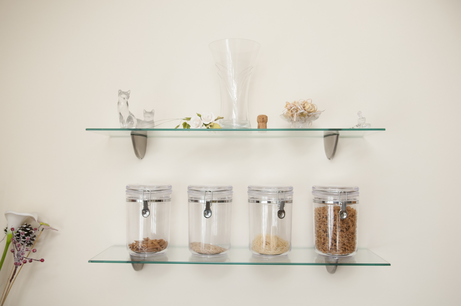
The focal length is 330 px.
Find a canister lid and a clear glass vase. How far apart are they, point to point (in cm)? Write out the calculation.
Canister lid: pixel (148, 191), depth ≈ 96.4 cm
Clear glass vase: pixel (234, 79), depth ≈ 101.5 cm
Difference across the image ≈ 42.8 cm
Depth difference = 101.5 - 96.4 = 5.1 cm
Total distance = sqrt(difference across the image^2 + depth difference^2) = sqrt(42.8^2 + 5.1^2) = 43.1 cm
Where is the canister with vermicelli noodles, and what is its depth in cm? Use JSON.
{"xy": [270, 220], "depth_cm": 94.9}
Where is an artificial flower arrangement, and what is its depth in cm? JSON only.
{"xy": [201, 121], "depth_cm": 96.5}
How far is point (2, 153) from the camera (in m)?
1.108
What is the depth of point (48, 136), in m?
1.107
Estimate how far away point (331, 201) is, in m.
0.937
